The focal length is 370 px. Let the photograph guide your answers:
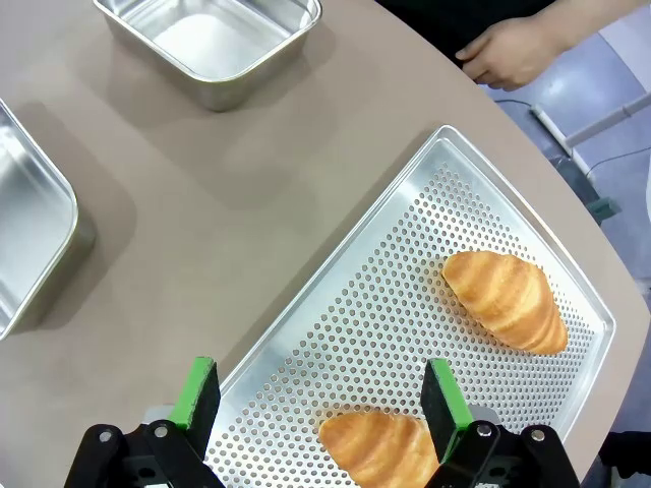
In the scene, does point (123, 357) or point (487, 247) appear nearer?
point (123, 357)

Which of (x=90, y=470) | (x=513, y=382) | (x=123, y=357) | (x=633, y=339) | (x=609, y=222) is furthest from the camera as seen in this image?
(x=609, y=222)

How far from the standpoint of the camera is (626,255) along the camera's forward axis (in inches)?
59.56

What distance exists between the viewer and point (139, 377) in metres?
0.232

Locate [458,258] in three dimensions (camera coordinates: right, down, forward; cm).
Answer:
(10.2, 0.6, 27.2)

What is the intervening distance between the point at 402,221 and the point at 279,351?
13.9 centimetres

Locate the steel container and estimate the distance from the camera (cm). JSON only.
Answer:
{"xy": [31, 245], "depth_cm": 22.3}

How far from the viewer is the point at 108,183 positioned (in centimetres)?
24.7

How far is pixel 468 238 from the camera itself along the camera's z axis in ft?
0.992

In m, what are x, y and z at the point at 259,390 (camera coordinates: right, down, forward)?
(-0.047, 0.100, 0.248)

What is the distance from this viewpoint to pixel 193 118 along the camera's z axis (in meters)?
0.269

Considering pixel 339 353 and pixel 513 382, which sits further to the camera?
pixel 513 382

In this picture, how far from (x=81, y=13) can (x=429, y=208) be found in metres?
0.397

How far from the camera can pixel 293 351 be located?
0.845ft

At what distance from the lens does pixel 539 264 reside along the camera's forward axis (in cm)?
31.6

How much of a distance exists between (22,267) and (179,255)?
13.6 cm

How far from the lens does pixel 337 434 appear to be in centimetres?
23.1

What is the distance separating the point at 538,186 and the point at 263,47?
11.83 inches
